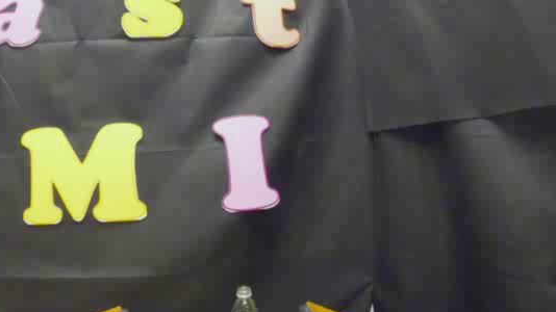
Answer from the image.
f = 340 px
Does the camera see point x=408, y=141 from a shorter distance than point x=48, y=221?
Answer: nope
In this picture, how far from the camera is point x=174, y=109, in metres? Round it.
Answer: Approximately 0.90 m.
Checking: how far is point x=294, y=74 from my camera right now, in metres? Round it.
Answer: I'd say 1.03 m.
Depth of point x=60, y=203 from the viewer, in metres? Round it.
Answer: Roughly 0.74 m.
